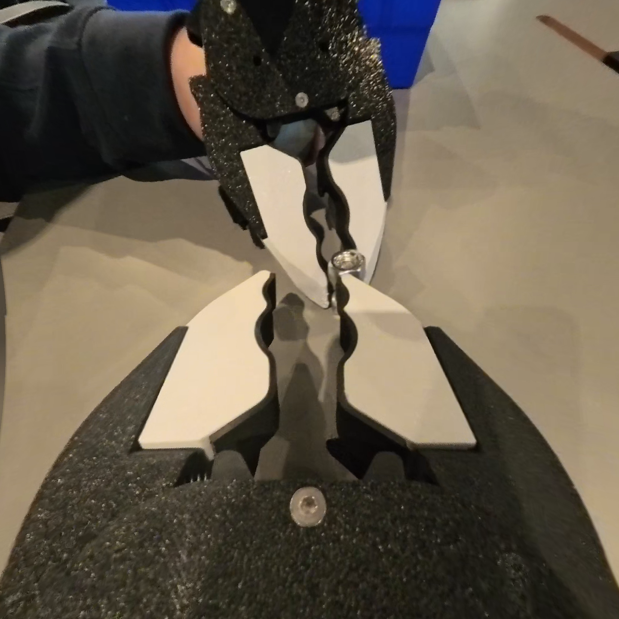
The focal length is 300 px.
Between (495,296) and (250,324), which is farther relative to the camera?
(495,296)

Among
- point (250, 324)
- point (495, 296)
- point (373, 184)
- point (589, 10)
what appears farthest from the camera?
point (589, 10)

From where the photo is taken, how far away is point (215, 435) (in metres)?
0.064

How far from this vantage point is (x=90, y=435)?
6.3 centimetres

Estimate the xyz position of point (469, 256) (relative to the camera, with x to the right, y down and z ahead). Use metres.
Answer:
(0.107, -0.036, 0.202)

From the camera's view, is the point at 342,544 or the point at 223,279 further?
the point at 223,279

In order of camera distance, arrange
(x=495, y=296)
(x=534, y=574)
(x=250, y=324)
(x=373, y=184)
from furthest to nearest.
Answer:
(x=495, y=296) > (x=373, y=184) > (x=250, y=324) > (x=534, y=574)

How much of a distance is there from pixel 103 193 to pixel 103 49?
4.10 inches

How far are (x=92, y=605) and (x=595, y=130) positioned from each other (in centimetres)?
41.5

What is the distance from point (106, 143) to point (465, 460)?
0.273 meters

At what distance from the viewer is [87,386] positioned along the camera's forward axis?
0.166 metres

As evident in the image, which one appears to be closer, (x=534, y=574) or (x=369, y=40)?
(x=534, y=574)

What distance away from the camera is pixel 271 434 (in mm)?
76

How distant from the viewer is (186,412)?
68 mm

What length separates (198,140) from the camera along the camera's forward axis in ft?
0.670

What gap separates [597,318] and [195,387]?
22.3 cm

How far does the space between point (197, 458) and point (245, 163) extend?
12.5 centimetres

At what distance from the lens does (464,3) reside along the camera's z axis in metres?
0.422

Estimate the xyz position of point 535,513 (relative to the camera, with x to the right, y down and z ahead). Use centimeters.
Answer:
(3.8, 3.4, 5.2)

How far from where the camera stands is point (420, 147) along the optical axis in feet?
0.855

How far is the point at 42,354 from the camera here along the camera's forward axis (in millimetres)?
175

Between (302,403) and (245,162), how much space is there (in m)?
0.122

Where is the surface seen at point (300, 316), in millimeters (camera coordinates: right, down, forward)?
(-6, 4, 183)
